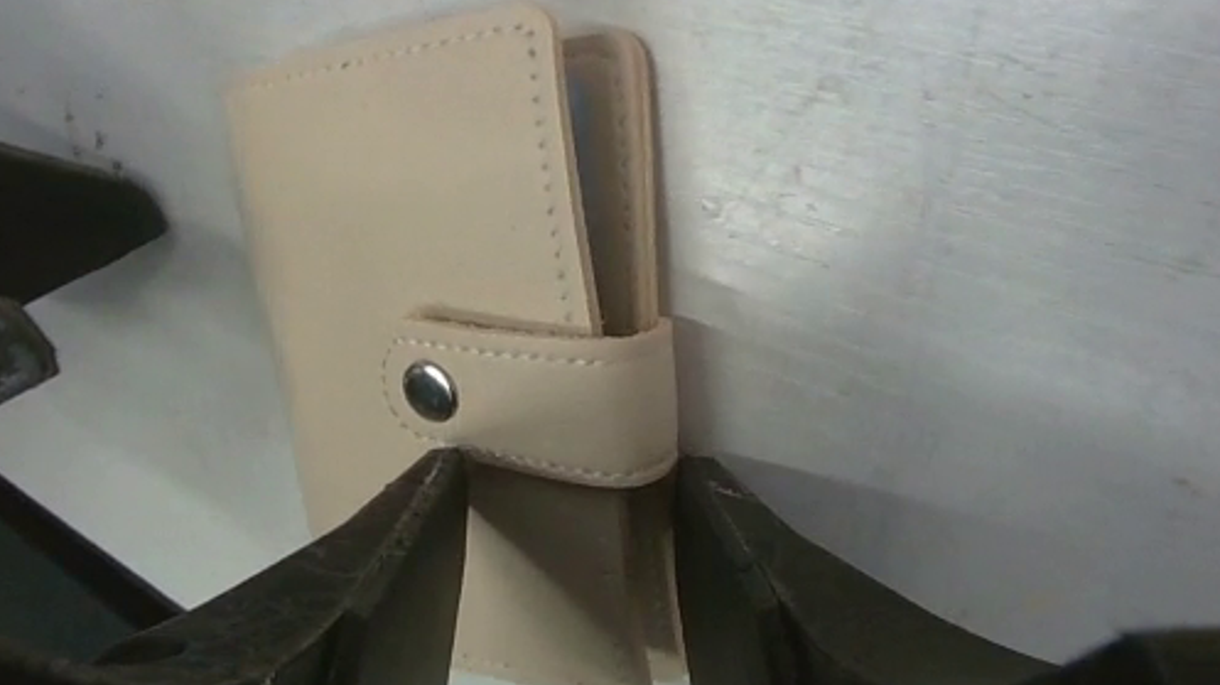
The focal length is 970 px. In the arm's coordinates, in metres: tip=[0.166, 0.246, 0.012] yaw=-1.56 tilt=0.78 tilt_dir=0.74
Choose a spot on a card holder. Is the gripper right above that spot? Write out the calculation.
Card holder: at (460, 295)
Going straight down, the gripper lands at: (570, 476)
Offset right in the image ≈ -0.014 m
Offset up in the image ≈ 0.028 m
Image right, in the arm's axes = (cos(yaw), sin(yaw)) = (cos(-1.56), sin(-1.56)) = (0.011, -1.000)
Image up, in the arm's axes = (-sin(yaw), cos(yaw)) = (1.000, 0.011)
Move = offset right * image right + offset up * image up = -0.014 * (0.011, -1.000) + 0.028 * (1.000, 0.011) = (0.028, 0.014) m
New position = tip + move = (0.166, 0.246) + (0.028, 0.014) = (0.194, 0.260) m
Distance to move = sqrt(0.028^2 + 0.014^2) = 0.031 m
Lined up (within 0.02 m)? 0.031 >= 0.02, so no
